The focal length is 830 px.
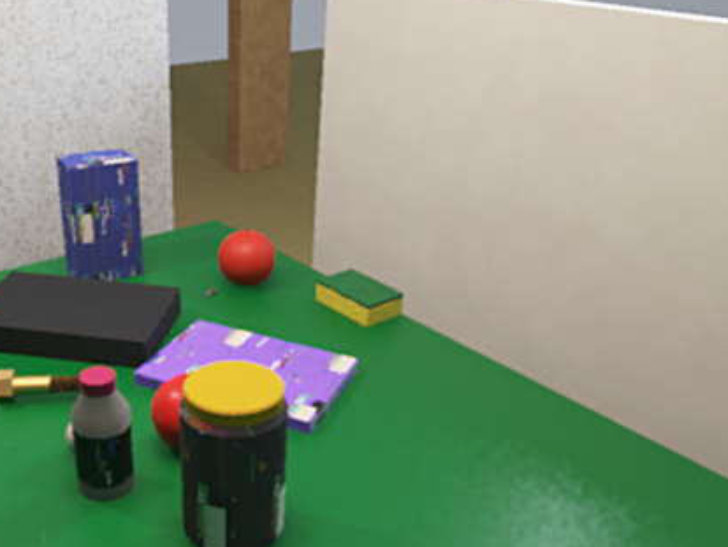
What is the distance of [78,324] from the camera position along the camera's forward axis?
36.51 inches

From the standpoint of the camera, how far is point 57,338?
91.1 centimetres

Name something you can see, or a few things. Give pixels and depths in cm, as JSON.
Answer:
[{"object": "jar", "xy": [232, 458], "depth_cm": 61.2}, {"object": "box", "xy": [72, 319], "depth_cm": 93.8}, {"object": "bolt", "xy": [30, 386], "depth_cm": 83.1}, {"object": "bottle", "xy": [102, 438], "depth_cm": 67.9}]

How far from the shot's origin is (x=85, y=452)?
2.249 feet

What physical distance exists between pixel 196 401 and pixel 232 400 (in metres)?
0.028

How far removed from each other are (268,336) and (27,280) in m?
0.321

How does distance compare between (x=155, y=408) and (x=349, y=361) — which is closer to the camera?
(x=155, y=408)

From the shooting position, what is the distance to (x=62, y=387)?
84.1 centimetres

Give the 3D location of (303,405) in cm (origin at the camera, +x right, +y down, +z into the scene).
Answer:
(-6.3, 13.7, 85.4)

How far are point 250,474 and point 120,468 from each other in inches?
5.92

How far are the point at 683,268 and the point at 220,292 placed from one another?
582mm

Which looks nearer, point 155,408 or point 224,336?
point 155,408

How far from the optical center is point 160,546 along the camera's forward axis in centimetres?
66.3

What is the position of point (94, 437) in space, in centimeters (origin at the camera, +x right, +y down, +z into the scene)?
(-22.9, 13.8, 67.7)

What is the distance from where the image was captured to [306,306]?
110.2 cm

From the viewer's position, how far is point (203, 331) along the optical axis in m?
0.984

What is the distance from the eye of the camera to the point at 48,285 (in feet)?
3.330
